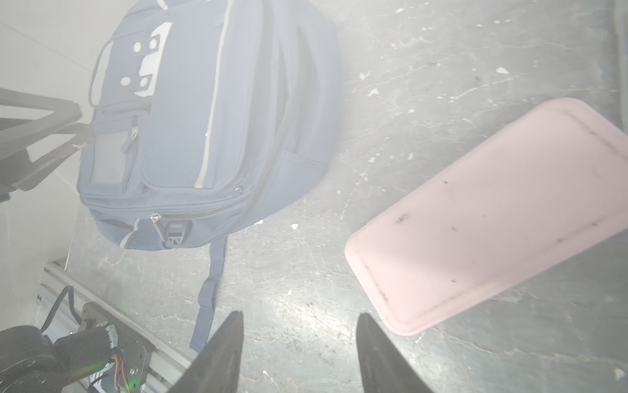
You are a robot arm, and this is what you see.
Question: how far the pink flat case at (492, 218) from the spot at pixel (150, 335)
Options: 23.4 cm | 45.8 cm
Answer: 45.8 cm

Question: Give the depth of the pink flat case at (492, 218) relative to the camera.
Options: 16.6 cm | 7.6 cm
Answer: 16.6 cm

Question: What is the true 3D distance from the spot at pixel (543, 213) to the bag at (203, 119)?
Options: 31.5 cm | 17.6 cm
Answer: 31.5 cm

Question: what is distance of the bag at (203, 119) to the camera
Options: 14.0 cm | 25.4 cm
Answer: 25.4 cm

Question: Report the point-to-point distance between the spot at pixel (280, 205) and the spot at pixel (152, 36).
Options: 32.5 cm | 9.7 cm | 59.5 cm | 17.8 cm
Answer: 32.5 cm

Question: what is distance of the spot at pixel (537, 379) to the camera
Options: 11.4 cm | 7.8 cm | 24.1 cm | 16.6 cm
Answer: 16.6 cm

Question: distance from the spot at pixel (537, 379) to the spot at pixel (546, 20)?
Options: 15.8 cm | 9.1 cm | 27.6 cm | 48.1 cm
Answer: 27.6 cm

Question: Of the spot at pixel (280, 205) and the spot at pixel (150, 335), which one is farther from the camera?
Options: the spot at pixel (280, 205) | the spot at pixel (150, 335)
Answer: the spot at pixel (150, 335)

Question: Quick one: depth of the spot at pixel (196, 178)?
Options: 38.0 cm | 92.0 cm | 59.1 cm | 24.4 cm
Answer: 24.4 cm

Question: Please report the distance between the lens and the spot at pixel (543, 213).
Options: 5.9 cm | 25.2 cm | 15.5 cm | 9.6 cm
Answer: 15.5 cm

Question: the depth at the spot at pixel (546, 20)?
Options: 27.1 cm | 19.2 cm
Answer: 19.2 cm

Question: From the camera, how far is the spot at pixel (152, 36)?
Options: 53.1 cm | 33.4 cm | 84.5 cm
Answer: 33.4 cm

